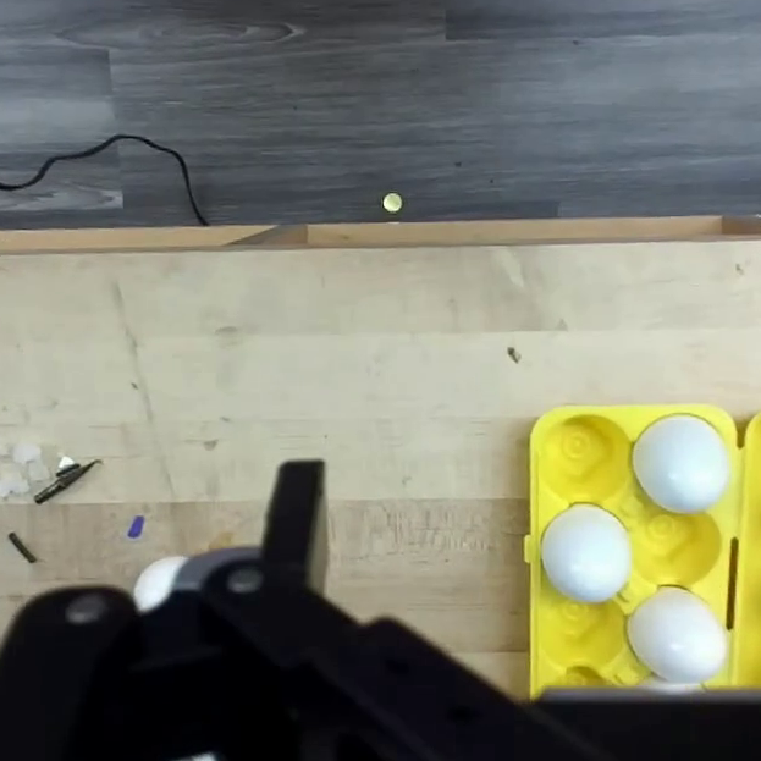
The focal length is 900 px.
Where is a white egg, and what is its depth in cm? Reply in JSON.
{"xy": [676, 455], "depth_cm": 43.0}
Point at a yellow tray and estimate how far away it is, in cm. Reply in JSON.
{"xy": [720, 552], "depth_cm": 46.0}
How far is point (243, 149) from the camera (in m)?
1.356
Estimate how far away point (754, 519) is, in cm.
46.8
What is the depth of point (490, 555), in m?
0.496
